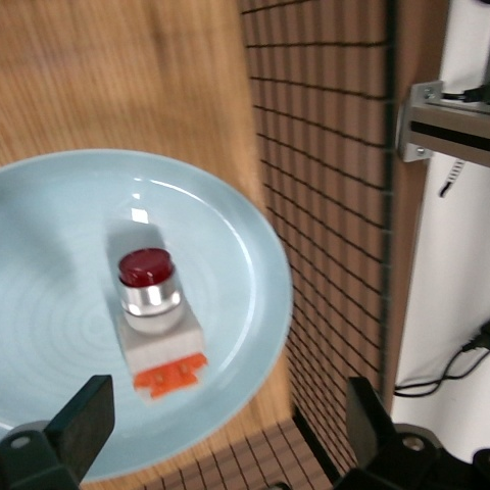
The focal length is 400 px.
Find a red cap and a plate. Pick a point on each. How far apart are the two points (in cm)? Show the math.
Red cap: at (146, 268), depth ~ 17.5 cm
Plate: at (16, 255), depth ~ 16.7 cm
Offset across the image ~ 5.4 cm
Depth offset = 17.5 - 16.7 = 0.8 cm
Straight-line distance = sqrt(offset across the image**2 + depth offset**2) = sqrt(5.4**2 + 0.8**2) = 5.5 cm
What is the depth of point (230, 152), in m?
0.189
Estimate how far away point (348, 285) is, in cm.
16.0
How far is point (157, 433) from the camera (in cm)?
23.5
